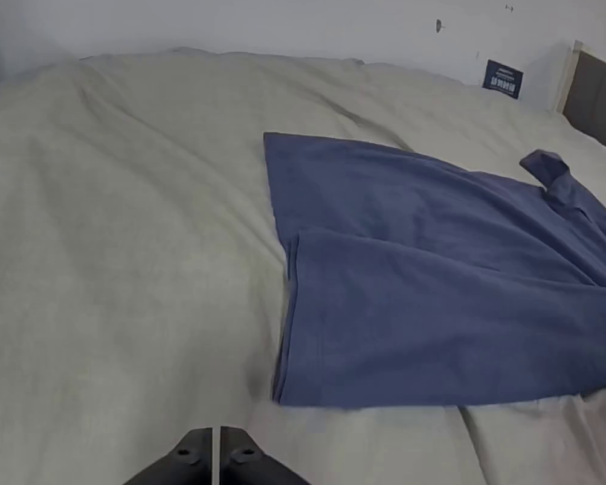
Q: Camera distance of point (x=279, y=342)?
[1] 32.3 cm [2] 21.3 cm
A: 2
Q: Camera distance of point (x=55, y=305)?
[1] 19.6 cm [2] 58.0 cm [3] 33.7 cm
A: 1
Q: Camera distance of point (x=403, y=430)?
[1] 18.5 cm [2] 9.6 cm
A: 1
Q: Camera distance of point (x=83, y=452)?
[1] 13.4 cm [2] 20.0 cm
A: 1
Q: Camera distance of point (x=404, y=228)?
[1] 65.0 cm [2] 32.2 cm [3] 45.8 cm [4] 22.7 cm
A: 2
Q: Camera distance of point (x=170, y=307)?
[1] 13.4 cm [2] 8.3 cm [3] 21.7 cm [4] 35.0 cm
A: 3
